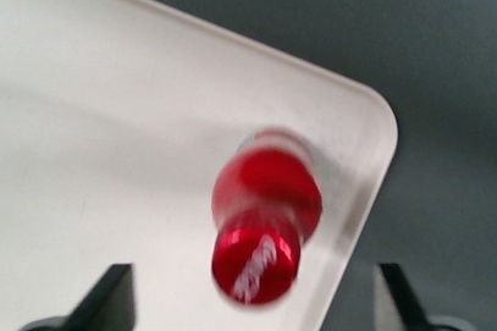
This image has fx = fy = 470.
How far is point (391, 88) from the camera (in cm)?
31.6
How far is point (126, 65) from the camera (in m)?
0.31
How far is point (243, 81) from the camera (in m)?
0.31
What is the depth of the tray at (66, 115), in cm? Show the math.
Real size ≈ 24.3 cm
Opposite edges: (19, 328), (150, 0)
Size in the image = √((150 − 19)² + (328 − 0)²) = 353 px
Depth = focal length × real size / size in the image = 470 × 24.3 / 353 = 32.4 cm
